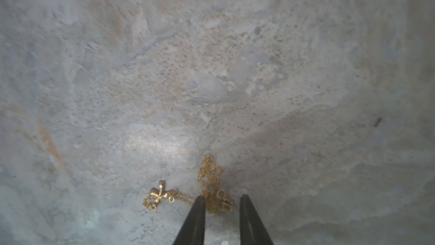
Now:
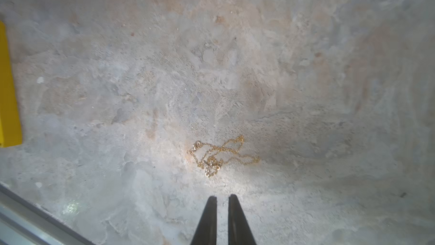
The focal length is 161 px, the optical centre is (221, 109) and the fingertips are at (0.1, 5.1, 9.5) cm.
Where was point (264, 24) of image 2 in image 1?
out of view
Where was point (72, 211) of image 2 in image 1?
out of view
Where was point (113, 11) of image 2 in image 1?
out of view
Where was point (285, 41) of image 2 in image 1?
out of view
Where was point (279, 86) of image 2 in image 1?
out of view
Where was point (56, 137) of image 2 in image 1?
out of view
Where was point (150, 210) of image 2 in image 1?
[33, 236]
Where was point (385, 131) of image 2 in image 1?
[332, 22]
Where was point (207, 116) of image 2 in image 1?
[55, 80]
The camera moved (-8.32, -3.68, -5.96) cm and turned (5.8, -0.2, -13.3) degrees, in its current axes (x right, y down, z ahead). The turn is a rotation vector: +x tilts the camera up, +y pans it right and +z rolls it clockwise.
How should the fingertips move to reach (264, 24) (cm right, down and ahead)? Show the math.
Match in image 1: out of view, so can't triangulate
Depth by eye ≈ 15.2 cm
Right of the camera ≈ 4.0 cm
Down from the camera ≈ -7.5 cm
Offset = (right, down, depth) - fingertips = (4.0, -7.5, 15.2) - (0.1, 5.1, 9.5) = (3.9, -12.6, 5.7) cm
Between the fingers? no
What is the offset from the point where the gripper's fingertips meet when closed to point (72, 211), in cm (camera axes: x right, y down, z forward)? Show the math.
Match in image 1: out of view, so can't triangulate
Depth by eye ≈ 18.5 cm
Right of the camera ≈ -17.2 cm
Down from the camera ≈ 10.8 cm
Offset = (right, down, depth) - fingertips = (-17.2, 10.8, 18.5) - (0.1, 5.1, 9.5) = (-17.3, 5.7, 9.0) cm
Between the fingers? no
